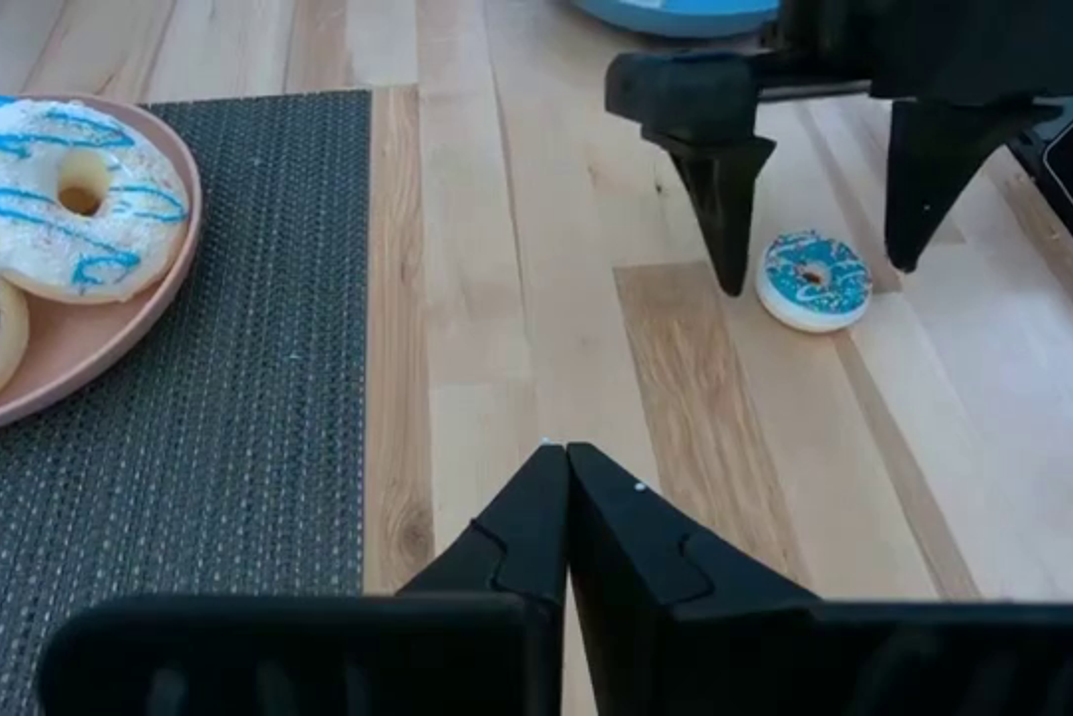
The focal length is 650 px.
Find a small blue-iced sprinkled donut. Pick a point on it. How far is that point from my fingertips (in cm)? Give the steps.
Where the fingertips would meet: at (571, 476), depth ≈ 11.0 cm
Small blue-iced sprinkled donut: at (813, 281), depth ≈ 28.0 cm
Forward = object depth − fingertip depth = 28.0 − 11.0 = 17.0 cm
Right of the fingertips ≈ 12.2 cm
Down from the fingertips ≈ -5.5 cm
Straight-line distance = √(forward² + right² + down²) = √(17.0² + 12.2² + (-5.5)²) = 21.6 cm
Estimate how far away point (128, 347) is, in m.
0.253
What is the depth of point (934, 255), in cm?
30.9
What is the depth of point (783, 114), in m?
0.361
